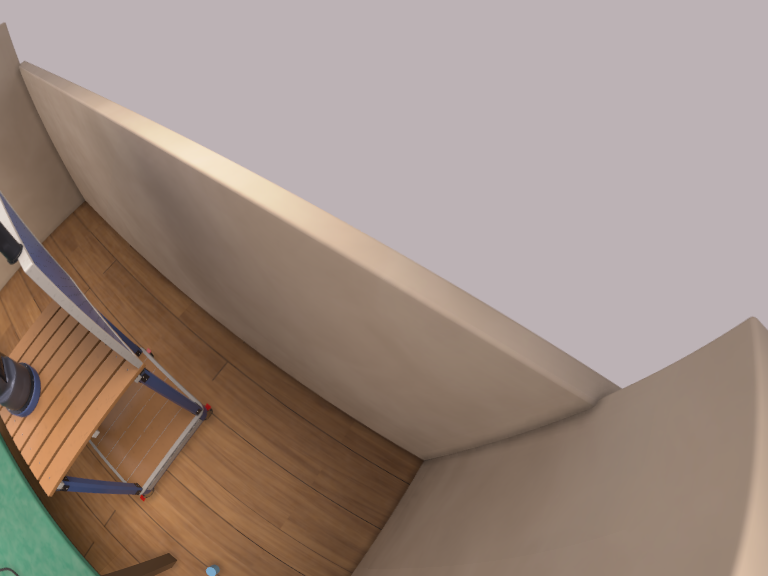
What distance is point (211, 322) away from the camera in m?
1.92

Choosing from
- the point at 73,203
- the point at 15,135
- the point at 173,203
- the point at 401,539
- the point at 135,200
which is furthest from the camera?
the point at 73,203

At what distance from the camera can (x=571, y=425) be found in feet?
1.99

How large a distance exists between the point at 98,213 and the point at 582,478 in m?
3.24

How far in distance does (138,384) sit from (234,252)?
46.63 inches

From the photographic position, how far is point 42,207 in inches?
72.35

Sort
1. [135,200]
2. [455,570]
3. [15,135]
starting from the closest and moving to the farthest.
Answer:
[455,570] → [135,200] → [15,135]

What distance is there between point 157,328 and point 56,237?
1.46 m

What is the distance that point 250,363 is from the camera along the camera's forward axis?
1842 millimetres

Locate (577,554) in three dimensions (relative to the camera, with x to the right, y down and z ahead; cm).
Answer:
(26.6, 36.6, 34.4)

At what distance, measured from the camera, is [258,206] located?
68.9cm

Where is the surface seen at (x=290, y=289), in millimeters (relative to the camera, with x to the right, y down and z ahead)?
(-245, 4, 917)

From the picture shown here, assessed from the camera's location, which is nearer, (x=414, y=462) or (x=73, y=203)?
(x=414, y=462)

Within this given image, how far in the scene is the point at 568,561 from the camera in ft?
1.14

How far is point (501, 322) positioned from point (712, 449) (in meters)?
0.42

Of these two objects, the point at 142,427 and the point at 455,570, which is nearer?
the point at 455,570

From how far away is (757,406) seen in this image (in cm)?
20.9

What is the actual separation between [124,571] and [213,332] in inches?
54.24

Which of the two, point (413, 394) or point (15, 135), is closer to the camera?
point (413, 394)

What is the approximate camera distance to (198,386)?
1.72 meters

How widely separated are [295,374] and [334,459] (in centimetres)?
47.9

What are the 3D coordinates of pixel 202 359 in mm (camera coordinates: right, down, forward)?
(-1019, 402, 1803)

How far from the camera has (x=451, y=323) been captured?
623mm
